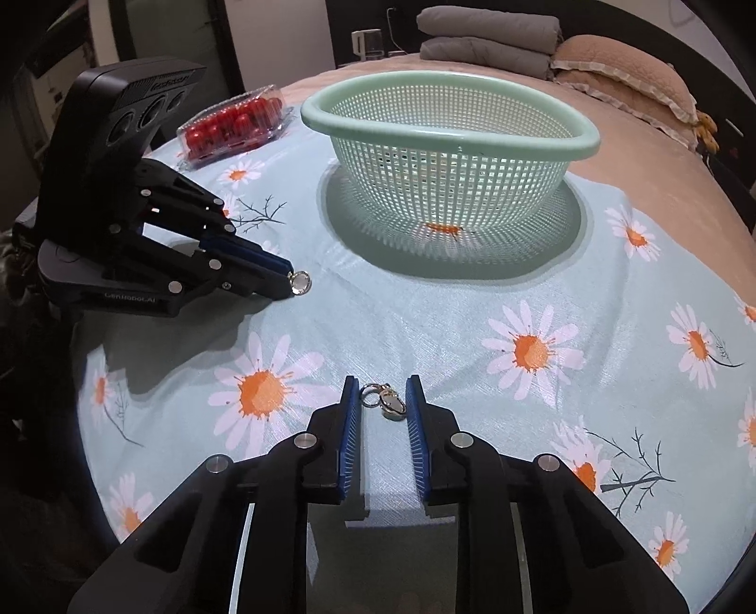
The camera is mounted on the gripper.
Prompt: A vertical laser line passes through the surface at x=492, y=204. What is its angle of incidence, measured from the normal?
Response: approx. 71°

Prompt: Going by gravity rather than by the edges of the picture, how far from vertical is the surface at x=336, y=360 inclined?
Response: approx. 90°

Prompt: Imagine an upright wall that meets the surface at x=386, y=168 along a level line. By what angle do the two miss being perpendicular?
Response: approx. 67°

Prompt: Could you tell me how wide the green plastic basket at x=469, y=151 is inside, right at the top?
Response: approx. 19.7 centimetres

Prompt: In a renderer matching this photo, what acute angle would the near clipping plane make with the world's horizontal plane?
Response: approx. 38°

